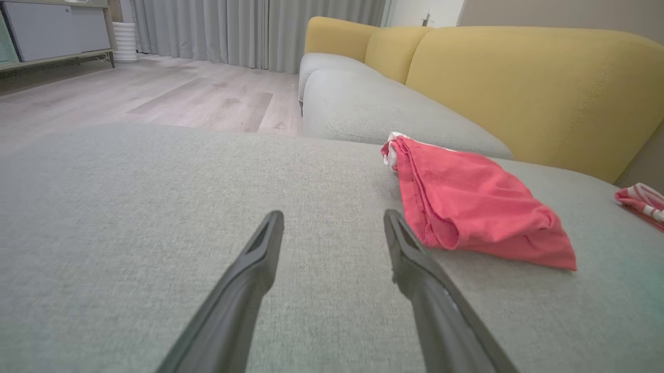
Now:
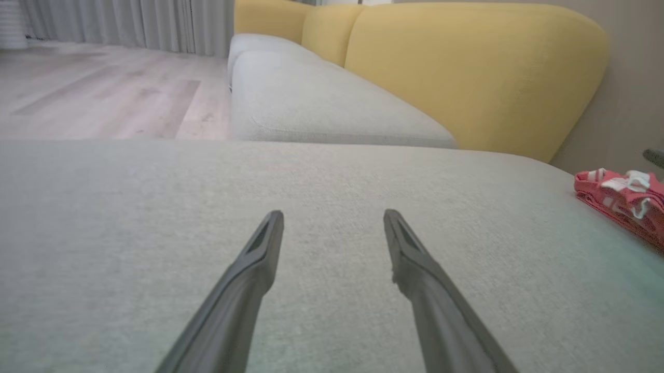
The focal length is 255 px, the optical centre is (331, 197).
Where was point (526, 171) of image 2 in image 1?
[577, 182]
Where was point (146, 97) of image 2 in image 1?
[229, 105]
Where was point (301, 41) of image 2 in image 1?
[364, 60]
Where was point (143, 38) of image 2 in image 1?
[226, 55]
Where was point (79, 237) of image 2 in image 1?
[256, 179]
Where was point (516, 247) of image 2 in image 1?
hidden
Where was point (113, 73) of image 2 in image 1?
[203, 84]
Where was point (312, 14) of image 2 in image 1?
[377, 36]
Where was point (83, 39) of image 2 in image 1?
[178, 55]
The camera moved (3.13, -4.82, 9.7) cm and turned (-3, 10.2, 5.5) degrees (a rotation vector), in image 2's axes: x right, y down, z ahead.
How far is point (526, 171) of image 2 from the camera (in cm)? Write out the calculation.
In image 1: (577, 182)
Lens distortion: too large to triangulate
Estimated depth ≈ 41.1 cm
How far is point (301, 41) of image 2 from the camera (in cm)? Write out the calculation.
In image 1: (364, 60)
Lens distortion: small
Corrected for the turn = (364, 60) rotated by (3, -10.2, -5.5) degrees = (304, 42)
Disparity in x = 304 - 301 = 3 px, too small to triangulate
Estimated depth ≈ 237.7 cm
